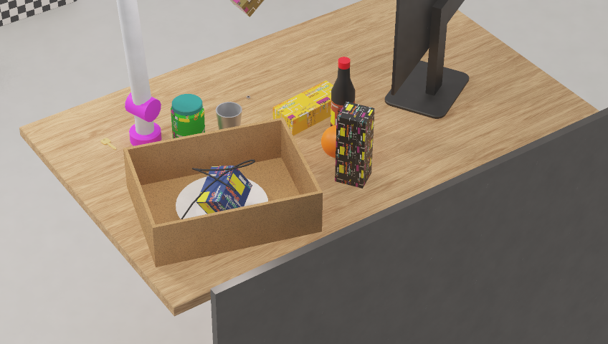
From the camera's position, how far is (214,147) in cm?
338.8

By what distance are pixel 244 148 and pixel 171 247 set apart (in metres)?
0.389

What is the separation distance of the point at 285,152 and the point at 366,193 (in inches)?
8.81

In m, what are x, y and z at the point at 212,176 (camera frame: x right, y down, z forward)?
(-0.212, 0.011, 3.231)

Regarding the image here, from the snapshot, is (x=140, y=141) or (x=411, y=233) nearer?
(x=411, y=233)

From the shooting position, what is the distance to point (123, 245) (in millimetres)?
3225

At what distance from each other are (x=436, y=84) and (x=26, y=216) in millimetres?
1597

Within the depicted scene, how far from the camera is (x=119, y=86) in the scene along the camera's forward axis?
513.0cm

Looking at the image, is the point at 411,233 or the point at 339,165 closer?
the point at 411,233

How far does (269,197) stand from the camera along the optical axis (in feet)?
11.013

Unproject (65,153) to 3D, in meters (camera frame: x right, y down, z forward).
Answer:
(-0.598, -0.048, 3.488)

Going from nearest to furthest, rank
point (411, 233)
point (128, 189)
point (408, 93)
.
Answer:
1. point (411, 233)
2. point (128, 189)
3. point (408, 93)

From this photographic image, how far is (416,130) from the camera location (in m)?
3.569

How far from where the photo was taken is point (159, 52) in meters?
5.301

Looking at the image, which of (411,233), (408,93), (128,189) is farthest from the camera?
(408,93)

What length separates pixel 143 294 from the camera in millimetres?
4289

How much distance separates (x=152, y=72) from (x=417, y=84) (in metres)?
1.735

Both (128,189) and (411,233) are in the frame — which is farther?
(128,189)

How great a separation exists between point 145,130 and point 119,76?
1.742 meters

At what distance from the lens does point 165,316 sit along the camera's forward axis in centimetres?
421.6

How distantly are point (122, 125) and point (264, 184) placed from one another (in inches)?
17.41

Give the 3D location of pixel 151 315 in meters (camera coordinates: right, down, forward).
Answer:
(-0.462, 0.436, 4.218)

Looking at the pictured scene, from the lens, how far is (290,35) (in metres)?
3.903
